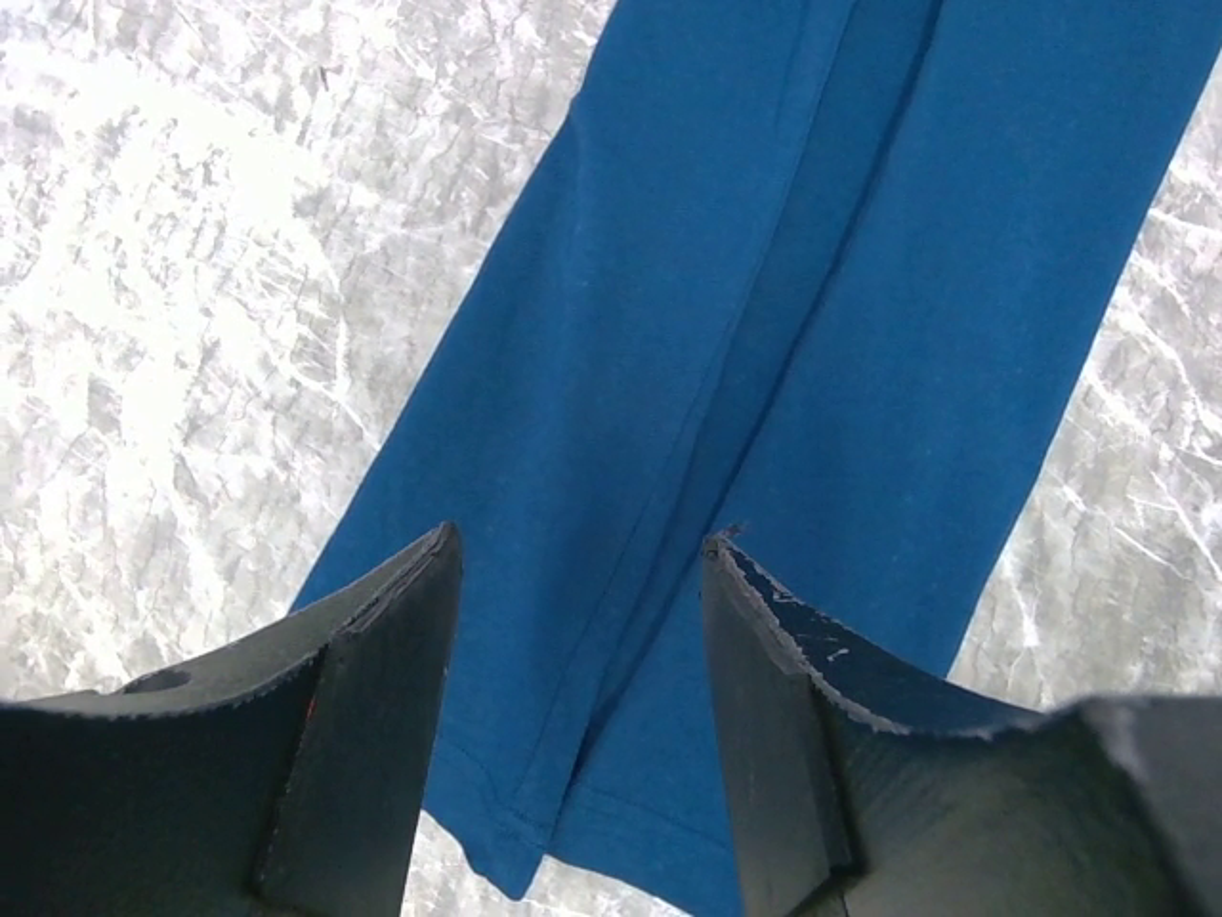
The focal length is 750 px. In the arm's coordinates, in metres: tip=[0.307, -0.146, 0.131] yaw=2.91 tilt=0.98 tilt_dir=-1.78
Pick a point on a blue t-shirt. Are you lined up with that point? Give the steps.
Blue t-shirt: at (821, 287)
Spot straight below the gripper: (603, 546)
Error right in the picture ≈ 0.078 m
Error up in the picture ≈ 0.095 m
Picture right, in the arm's axes = (cos(yaw), sin(yaw)) = (cos(2.91), sin(2.91)) = (-0.973, 0.230)
Picture up, in the arm's axes = (-sin(yaw), cos(yaw)) = (-0.230, -0.973)
Move = error right * picture right + error up * picture up = 0.078 * (-0.973, 0.230) + 0.095 * (-0.230, -0.973) = (-0.098, -0.074) m
Goal = tip + move = (0.307, -0.146) + (-0.098, -0.074) = (0.209, -0.220) m
Distance to move = sqrt((-0.098)^2 + (-0.074)^2) = 0.123 m
Lined up (within 0.02 m)? 0.123 >= 0.02, so no
